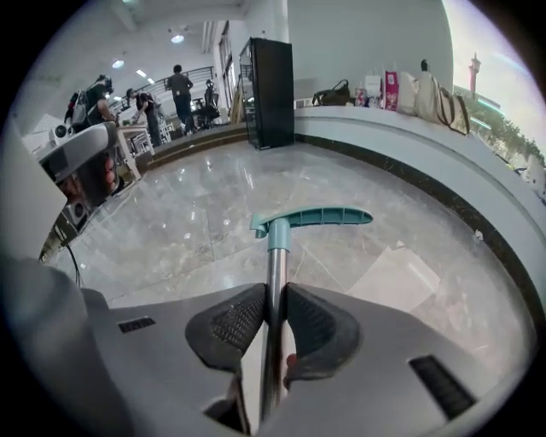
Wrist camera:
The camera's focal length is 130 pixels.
distance camera to the spot at pixel (329, 229) (millimetres): 365
distance between the spot at pixel (186, 172) and the spot at pixel (329, 229) (millimetres): 1170
the spot at pixel (289, 114) observed depth (millimetres): 1100
closest between the spot at pixel (195, 260) and the spot at pixel (182, 210): spot at pixel (195, 260)
farther target (the spot at pixel (186, 172), the spot at pixel (332, 198)): spot at pixel (186, 172)
straight-line distance the spot at pixel (182, 210) to the spot at pixel (289, 114) (millimetres): 1310
